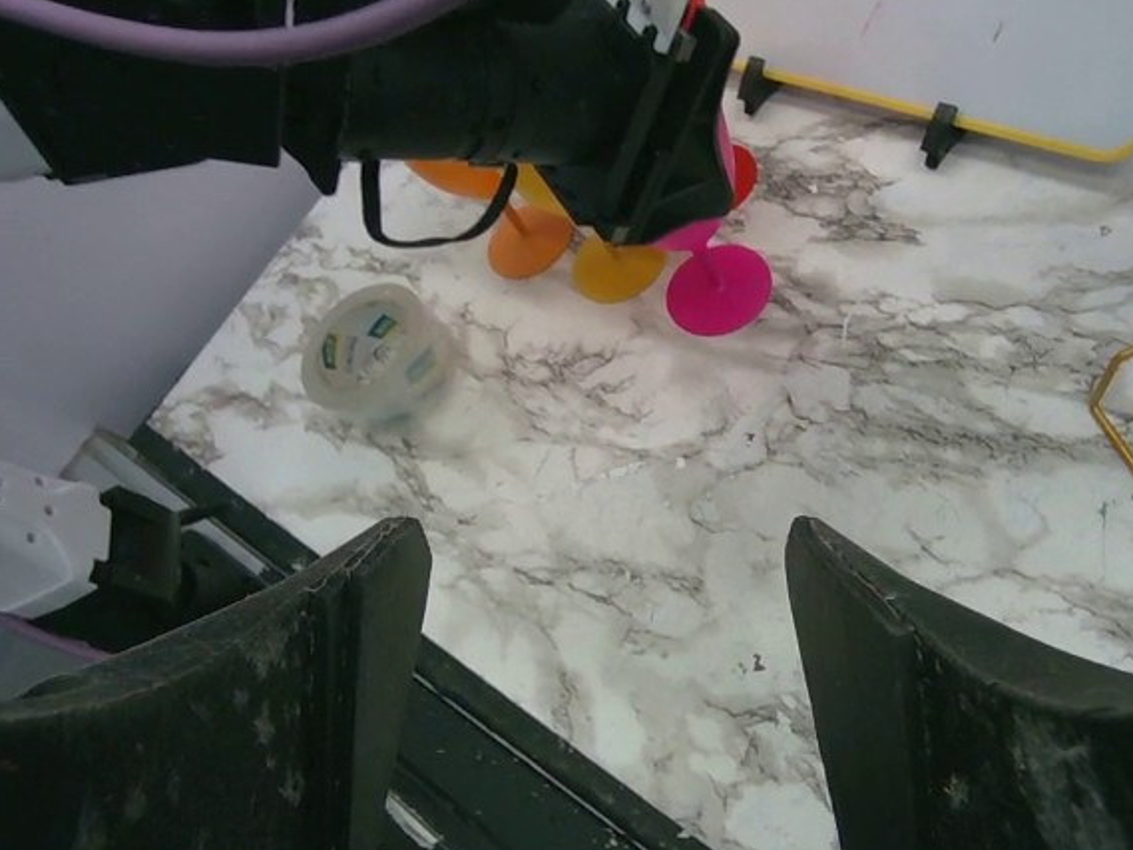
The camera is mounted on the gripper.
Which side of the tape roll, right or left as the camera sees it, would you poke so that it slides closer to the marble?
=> left
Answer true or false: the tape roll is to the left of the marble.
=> true
